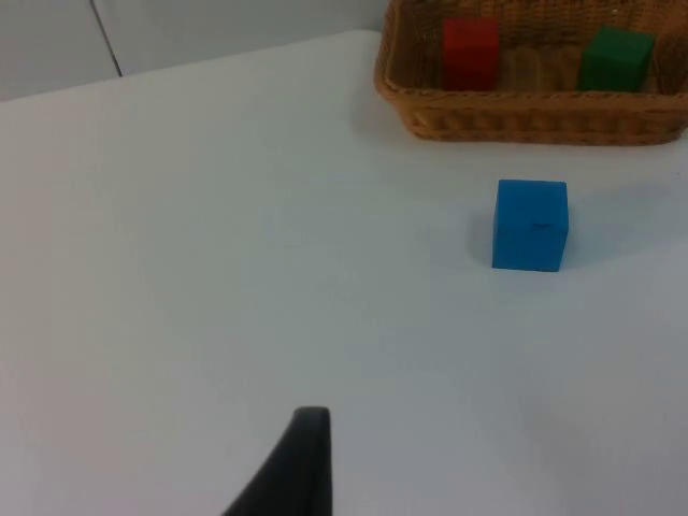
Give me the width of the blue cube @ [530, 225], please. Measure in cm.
5.0
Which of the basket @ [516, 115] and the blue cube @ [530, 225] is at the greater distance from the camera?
basket
